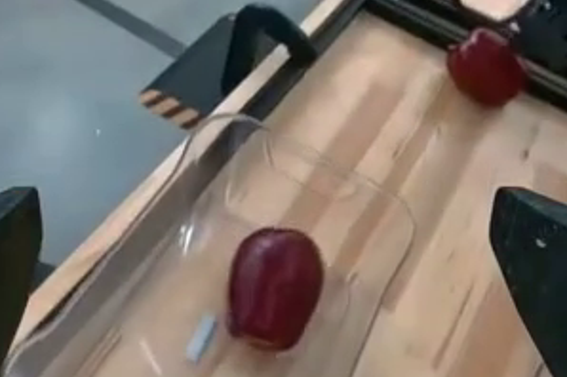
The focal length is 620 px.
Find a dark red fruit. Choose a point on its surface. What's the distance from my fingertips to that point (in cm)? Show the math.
Where the fingertips would meet: pixel (274, 219), depth ≈ 11.0 cm
Dark red fruit: pixel (278, 261), depth ≈ 42.7 cm
Forward = object depth - fingertip depth = 42.7 - 11.0 = 31.7 cm
Right of the fingertips ≈ 3.3 cm
Down from the fingertips ≈ 8.5 cm
Straight-line distance = sqrt(forward^2 + right^2 + down^2) = sqrt(31.7^2 + 3.3^2 + 8.5^2) = 33.0 cm
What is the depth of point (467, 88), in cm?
64.5
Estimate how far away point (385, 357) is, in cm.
45.9
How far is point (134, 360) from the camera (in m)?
0.432
